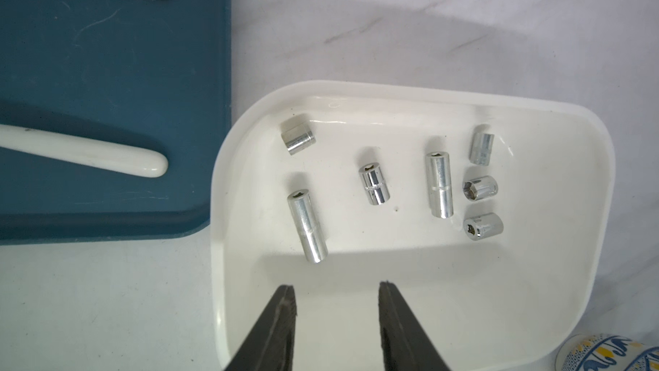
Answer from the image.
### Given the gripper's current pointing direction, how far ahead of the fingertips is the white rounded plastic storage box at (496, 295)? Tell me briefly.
The white rounded plastic storage box is 6.8 centimeters ahead.

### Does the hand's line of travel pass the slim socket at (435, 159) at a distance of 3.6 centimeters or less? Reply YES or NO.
NO

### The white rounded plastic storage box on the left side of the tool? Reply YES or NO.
NO

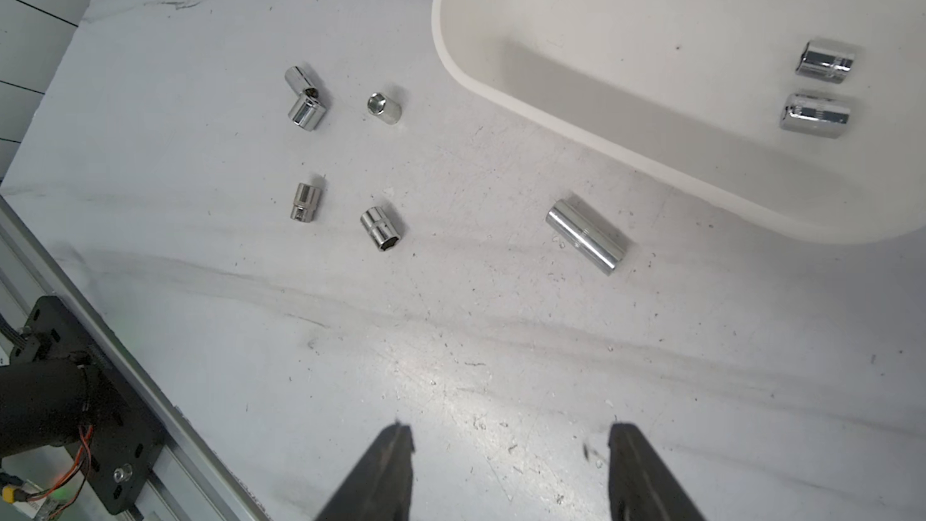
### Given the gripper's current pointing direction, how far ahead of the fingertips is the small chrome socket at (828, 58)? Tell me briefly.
The small chrome socket at (828, 58) is 16.3 centimeters ahead.

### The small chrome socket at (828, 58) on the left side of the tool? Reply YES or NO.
NO

